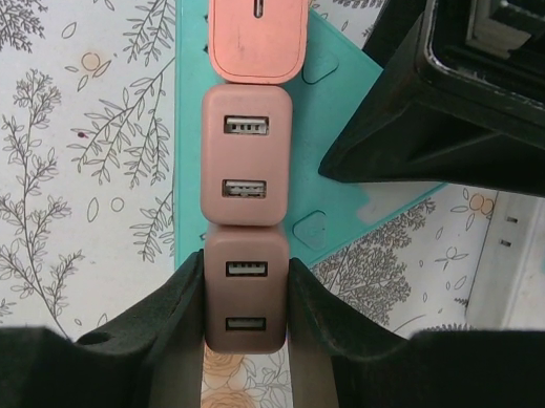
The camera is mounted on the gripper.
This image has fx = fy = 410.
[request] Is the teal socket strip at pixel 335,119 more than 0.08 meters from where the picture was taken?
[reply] Yes.
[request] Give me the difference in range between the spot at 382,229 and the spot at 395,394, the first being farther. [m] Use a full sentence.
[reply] The depth of the spot at 382,229 exceeds that of the spot at 395,394 by 0.184 meters.
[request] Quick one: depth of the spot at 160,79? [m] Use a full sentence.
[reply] The image puts the spot at 160,79 at a depth of 0.181 meters.
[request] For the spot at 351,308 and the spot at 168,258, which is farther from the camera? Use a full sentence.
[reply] Between the spot at 168,258 and the spot at 351,308, the one that lies farther from the camera is the spot at 168,258.
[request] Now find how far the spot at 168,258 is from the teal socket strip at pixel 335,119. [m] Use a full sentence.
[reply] The distance from the teal socket strip at pixel 335,119 to the spot at 168,258 is 0.102 meters.
